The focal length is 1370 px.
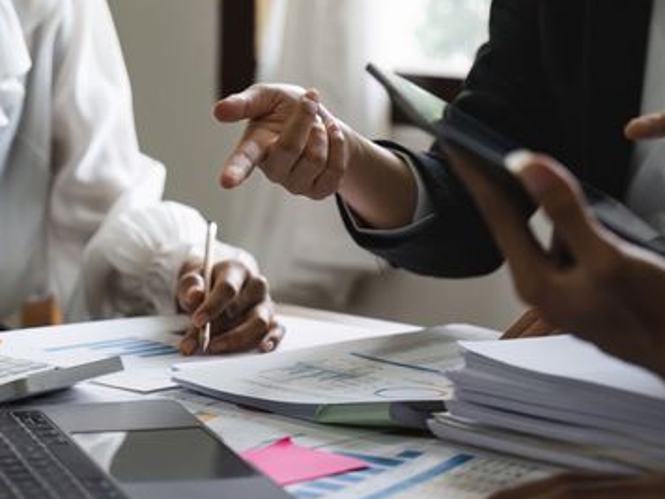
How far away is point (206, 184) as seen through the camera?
320 centimetres

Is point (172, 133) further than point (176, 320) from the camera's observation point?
Yes

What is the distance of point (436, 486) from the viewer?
877 millimetres

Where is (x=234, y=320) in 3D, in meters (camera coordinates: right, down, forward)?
(-0.10, 0.07, 1.39)

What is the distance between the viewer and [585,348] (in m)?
0.94

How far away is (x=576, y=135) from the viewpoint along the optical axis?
155 centimetres

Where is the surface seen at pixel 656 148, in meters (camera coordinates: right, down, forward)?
(0.35, -0.11, 1.49)

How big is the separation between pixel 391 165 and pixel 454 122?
508mm

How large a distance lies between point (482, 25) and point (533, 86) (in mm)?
1262

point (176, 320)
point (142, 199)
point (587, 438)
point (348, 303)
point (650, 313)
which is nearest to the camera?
point (650, 313)

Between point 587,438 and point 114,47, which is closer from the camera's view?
point 587,438

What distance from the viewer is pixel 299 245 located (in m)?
2.79

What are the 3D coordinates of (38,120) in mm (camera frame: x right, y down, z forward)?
(-400, -175, 1859)

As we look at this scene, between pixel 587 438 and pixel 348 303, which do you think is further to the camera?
pixel 348 303

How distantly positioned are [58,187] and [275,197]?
102 cm

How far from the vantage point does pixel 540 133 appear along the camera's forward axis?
1627mm

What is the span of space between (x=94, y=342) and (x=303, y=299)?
4.88ft

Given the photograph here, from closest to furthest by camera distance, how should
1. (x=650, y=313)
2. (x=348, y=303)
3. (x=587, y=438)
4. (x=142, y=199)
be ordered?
(x=650, y=313), (x=587, y=438), (x=142, y=199), (x=348, y=303)

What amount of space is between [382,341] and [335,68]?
1488mm

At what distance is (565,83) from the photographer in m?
1.55

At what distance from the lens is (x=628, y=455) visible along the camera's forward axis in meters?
0.85

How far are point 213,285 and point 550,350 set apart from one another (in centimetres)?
55

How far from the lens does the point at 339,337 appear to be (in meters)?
1.42
